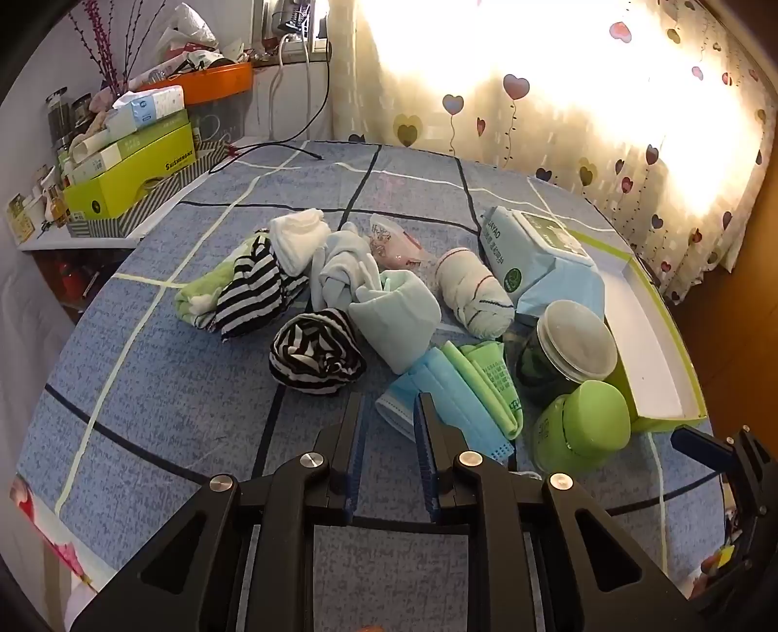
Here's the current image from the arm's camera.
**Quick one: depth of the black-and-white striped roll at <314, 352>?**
19cm

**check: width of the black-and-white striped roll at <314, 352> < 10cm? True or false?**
True

